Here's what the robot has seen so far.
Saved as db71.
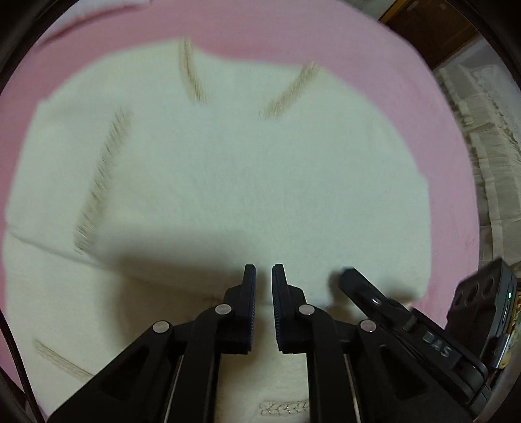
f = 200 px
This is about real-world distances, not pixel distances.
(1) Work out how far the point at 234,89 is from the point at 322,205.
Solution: About 17.5 cm
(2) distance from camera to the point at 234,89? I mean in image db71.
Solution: About 20.8 cm
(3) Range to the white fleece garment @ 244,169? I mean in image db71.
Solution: About 19.1 cm
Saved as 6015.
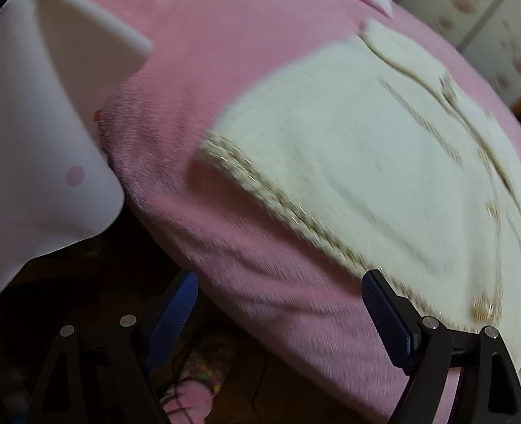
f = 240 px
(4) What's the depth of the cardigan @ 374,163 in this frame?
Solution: About 17.4 cm
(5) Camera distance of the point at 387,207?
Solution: About 15.9 cm
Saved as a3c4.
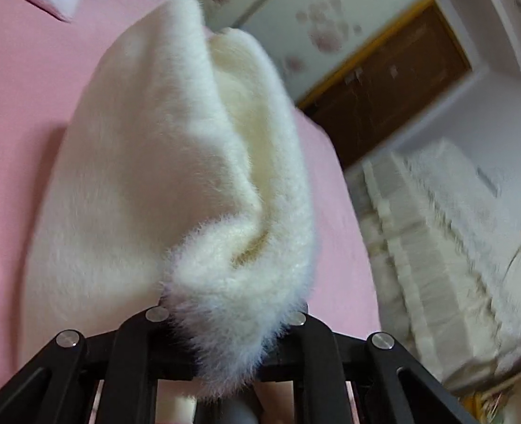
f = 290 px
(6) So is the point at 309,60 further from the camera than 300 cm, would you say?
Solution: No
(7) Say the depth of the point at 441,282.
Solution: About 109.8 cm
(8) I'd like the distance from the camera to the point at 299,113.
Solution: About 134.4 cm
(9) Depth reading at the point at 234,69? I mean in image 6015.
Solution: About 19.6 cm
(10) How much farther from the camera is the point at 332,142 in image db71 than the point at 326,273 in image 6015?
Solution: 7.5 cm
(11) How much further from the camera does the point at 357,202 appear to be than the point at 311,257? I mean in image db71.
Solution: About 3.0 cm
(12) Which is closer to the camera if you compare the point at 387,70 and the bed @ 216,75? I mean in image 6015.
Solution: The bed @ 216,75
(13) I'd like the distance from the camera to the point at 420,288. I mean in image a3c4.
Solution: About 115.2 cm
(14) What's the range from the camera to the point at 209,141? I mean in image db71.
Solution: About 18.8 cm
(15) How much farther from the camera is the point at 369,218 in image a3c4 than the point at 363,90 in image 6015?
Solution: 144.5 cm
